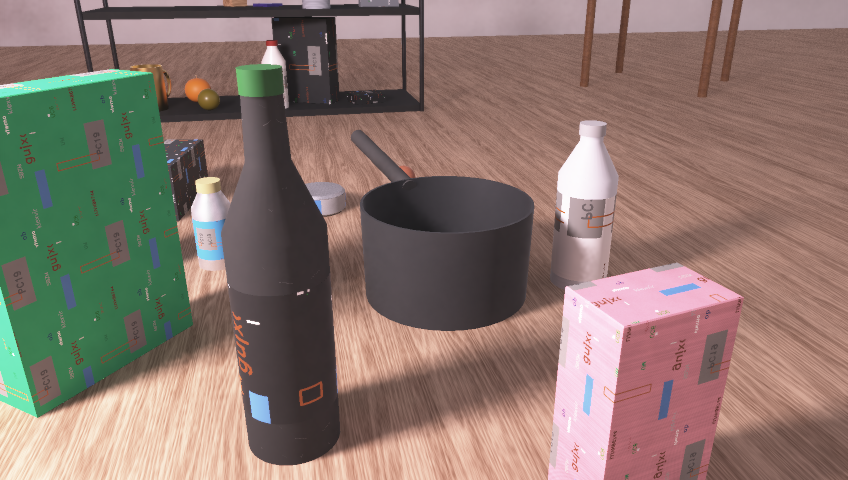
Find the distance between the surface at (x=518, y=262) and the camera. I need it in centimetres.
70.6 cm.

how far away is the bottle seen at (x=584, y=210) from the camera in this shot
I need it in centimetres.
74.1 cm.

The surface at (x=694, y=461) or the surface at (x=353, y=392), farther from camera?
The surface at (x=353, y=392).

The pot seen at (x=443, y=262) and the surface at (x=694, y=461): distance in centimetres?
30.3 cm.

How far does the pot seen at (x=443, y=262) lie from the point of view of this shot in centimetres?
66.4 cm.

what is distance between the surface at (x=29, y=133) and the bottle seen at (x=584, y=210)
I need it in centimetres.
55.0 cm.

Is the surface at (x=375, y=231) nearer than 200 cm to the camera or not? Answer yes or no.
Yes.

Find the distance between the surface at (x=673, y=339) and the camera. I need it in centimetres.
39.5 cm.

